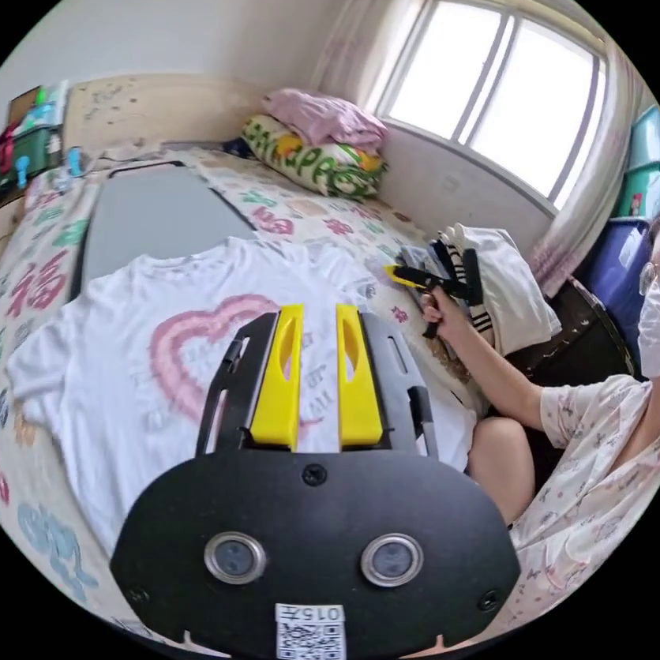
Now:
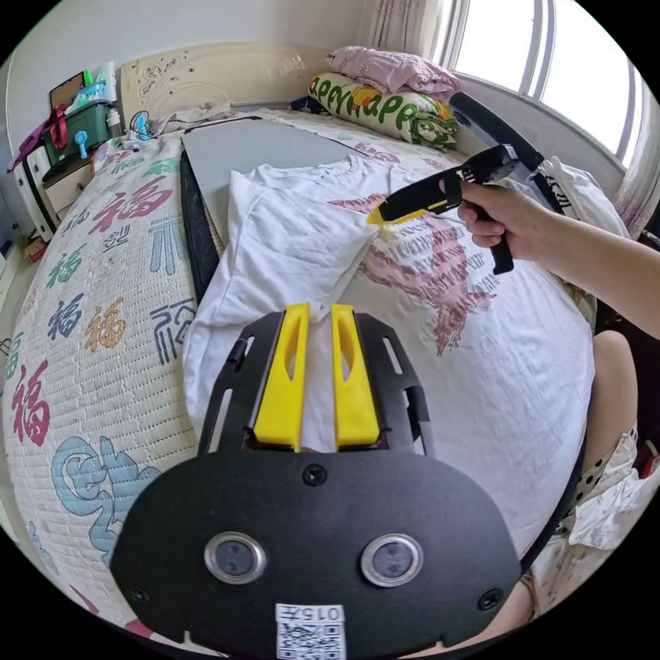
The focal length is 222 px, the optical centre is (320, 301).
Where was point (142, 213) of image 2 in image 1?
[42, 305]
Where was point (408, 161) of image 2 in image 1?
[305, 228]
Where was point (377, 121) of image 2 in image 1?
[296, 173]
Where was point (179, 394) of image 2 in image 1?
[69, 482]
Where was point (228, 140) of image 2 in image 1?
[133, 202]
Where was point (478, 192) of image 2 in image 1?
moved
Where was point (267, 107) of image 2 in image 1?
[198, 147]
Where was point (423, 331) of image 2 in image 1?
hidden
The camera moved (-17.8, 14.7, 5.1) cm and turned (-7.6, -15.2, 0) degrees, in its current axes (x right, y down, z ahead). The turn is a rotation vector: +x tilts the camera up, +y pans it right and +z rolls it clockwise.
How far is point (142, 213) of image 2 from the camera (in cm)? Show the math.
Match in image 1: (42, 305)
Lens distortion: too large to triangulate
Depth ≈ 35.4 cm
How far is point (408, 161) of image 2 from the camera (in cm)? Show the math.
Match in image 1: (305, 228)
Lens distortion: too large to triangulate
Depth ≈ 69.2 cm
